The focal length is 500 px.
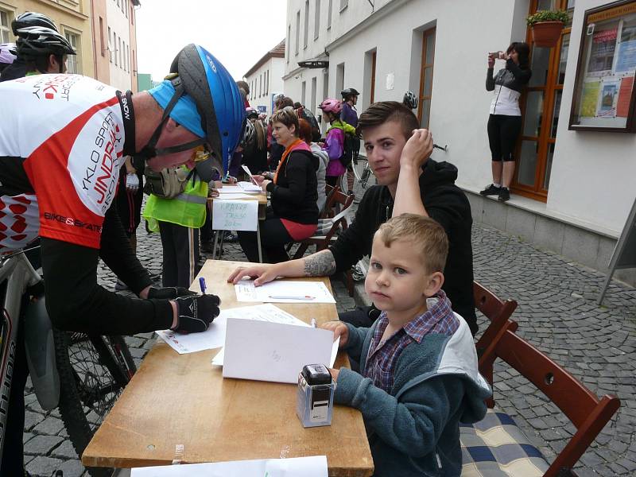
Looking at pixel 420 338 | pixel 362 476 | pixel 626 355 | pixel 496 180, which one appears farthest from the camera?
pixel 496 180

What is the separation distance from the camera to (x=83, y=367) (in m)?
2.10

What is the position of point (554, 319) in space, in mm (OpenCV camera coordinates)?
(1795, 619, 3801)

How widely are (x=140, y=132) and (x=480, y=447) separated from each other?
5.16 feet

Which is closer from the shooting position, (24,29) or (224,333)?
(224,333)

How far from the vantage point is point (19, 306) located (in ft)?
5.71

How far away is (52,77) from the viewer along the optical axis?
1437 mm

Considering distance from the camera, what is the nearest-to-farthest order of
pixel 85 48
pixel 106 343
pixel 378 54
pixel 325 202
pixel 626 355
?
pixel 106 343
pixel 626 355
pixel 325 202
pixel 378 54
pixel 85 48

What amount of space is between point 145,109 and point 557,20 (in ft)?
18.2

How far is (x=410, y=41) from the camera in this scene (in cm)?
1052

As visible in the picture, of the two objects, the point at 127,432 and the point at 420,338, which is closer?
the point at 127,432

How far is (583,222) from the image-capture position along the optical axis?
17.2 feet

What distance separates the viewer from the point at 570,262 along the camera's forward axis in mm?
5215

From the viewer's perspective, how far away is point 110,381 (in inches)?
85.7

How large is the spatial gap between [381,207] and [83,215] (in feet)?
5.23

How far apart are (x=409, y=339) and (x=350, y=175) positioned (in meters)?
8.55

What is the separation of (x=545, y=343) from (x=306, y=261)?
1958 millimetres

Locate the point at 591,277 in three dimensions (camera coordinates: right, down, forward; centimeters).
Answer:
(259, 36, 474)

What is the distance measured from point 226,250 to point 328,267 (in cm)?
399

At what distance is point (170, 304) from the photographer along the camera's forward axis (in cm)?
163

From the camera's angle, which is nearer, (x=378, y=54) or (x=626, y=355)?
(x=626, y=355)

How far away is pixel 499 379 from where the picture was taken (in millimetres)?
3061

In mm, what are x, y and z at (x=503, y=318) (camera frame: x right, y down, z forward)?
(744, 320, 2008)
